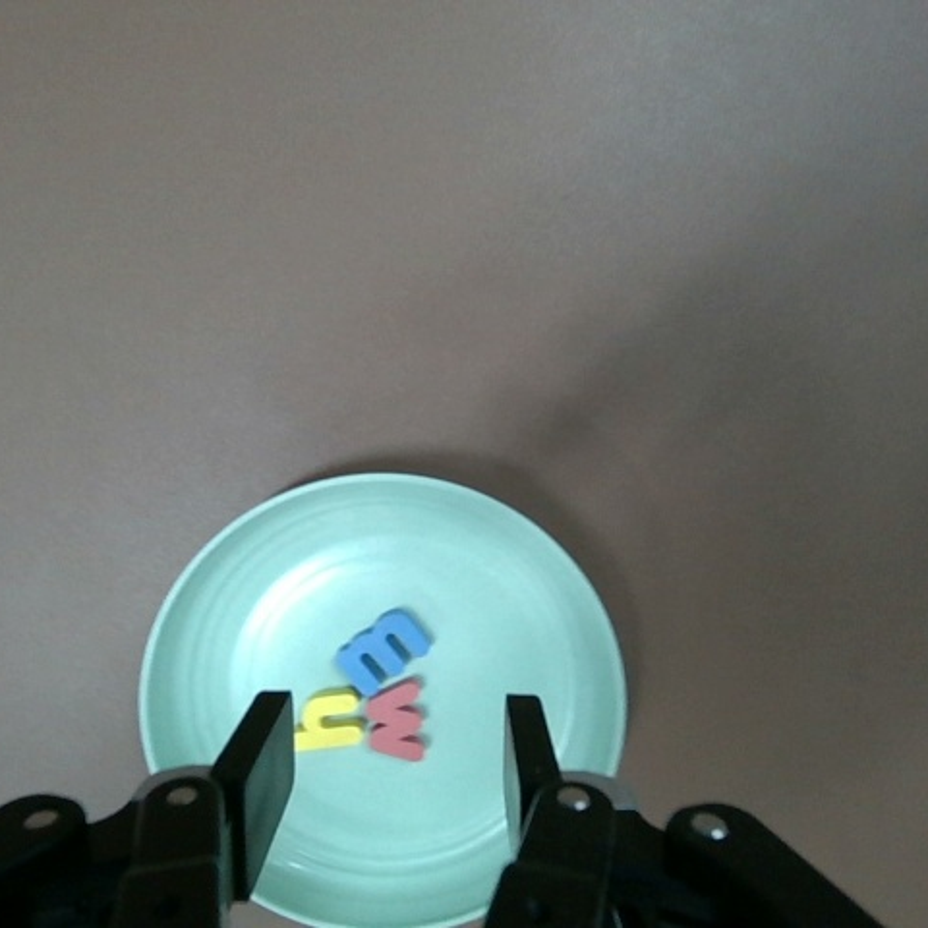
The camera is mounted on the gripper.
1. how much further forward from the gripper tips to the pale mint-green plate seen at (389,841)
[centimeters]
16.5 cm.
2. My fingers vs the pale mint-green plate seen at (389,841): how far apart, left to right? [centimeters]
1.5 cm to the left.
